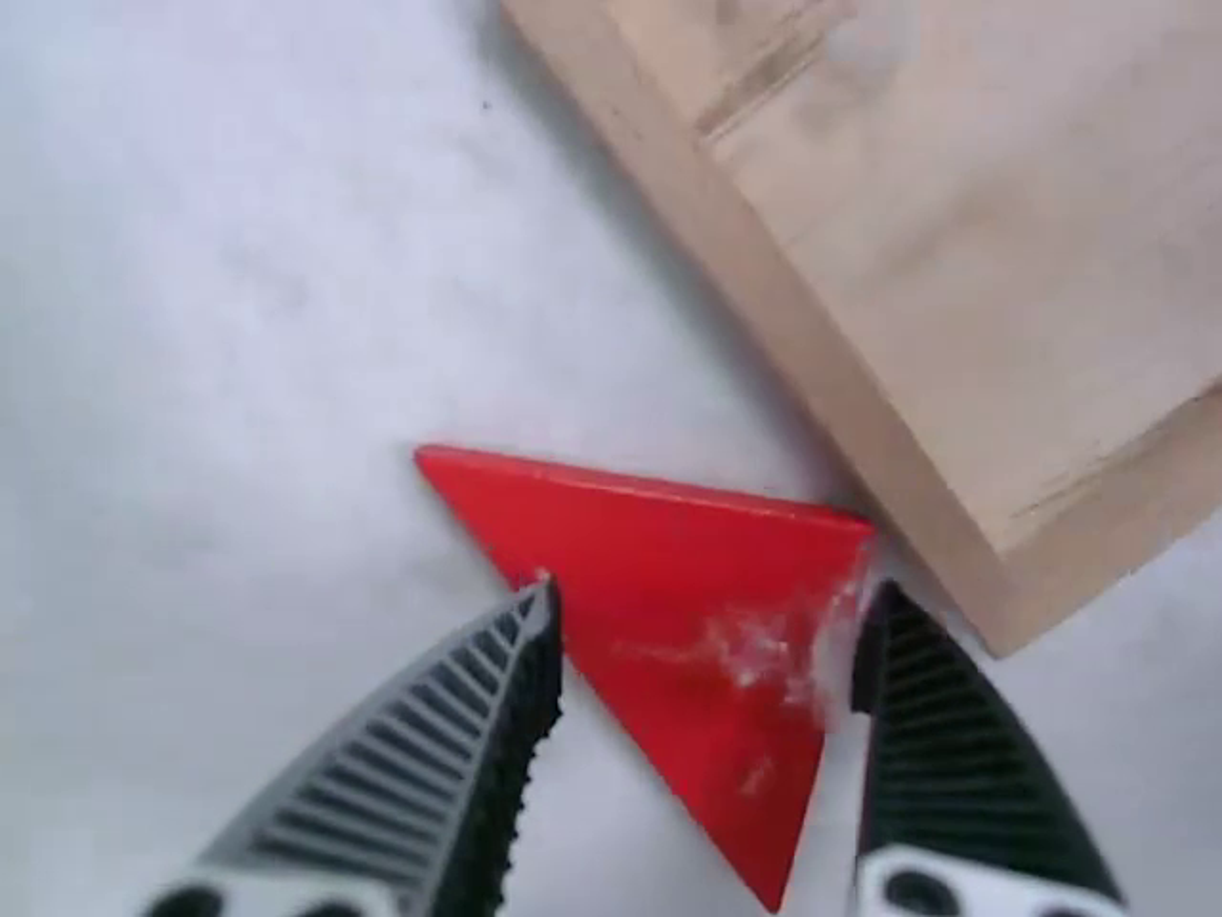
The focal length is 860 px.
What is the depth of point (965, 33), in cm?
12.8
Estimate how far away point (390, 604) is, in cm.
14.7
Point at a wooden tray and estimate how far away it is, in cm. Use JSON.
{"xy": [948, 201], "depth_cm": 13.3}
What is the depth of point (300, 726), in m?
0.153
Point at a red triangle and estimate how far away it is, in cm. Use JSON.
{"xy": [697, 591], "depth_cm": 13.3}
